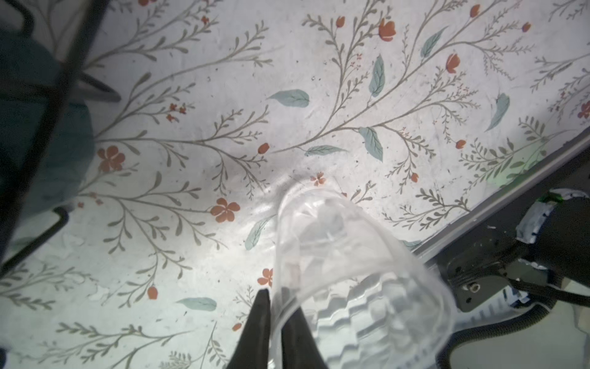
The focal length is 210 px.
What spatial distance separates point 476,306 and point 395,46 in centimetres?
23.3

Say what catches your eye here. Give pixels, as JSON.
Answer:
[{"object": "dark teal mug", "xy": [66, 148]}, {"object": "small clear glass", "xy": [351, 271]}]

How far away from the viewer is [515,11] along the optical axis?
0.474ft

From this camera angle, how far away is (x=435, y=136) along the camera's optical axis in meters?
0.157

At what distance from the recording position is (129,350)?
158 mm

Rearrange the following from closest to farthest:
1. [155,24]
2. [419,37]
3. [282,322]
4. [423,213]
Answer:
[282,322] < [155,24] < [419,37] < [423,213]

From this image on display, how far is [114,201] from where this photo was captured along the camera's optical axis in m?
0.130

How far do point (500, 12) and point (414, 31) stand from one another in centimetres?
6.6

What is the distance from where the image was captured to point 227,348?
6.79 inches

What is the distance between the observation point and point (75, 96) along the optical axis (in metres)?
0.114

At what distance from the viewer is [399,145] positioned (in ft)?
0.505

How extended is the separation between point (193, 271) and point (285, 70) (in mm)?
144

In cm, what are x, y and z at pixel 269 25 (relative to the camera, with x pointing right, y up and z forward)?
(-0.4, 8.7, 12.2)

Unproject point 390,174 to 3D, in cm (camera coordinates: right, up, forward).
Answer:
(8.7, 0.6, 15.9)

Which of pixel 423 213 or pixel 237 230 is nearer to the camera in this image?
pixel 237 230

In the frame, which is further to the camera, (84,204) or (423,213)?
(423,213)

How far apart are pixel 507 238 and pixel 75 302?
34.4 centimetres

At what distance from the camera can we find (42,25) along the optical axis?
105 mm
